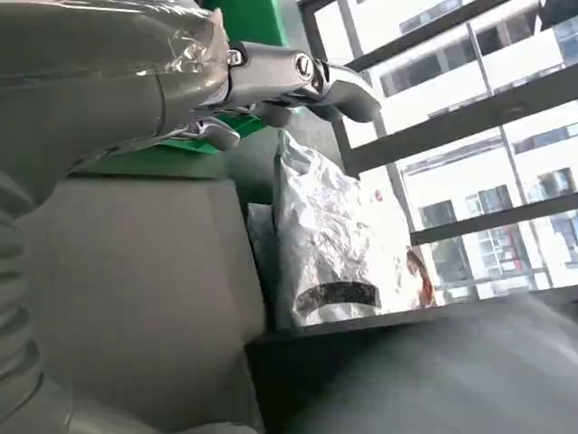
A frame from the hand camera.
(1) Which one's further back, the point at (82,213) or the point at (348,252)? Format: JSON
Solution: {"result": "point at (348,252)"}
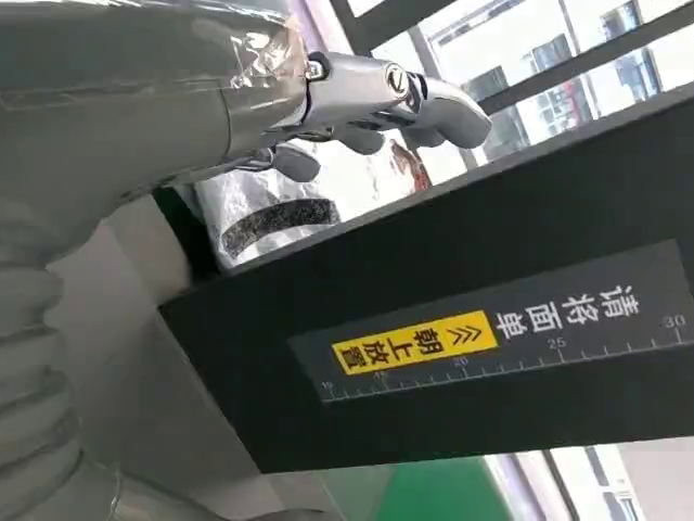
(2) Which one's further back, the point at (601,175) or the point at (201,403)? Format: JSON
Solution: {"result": "point at (201,403)"}
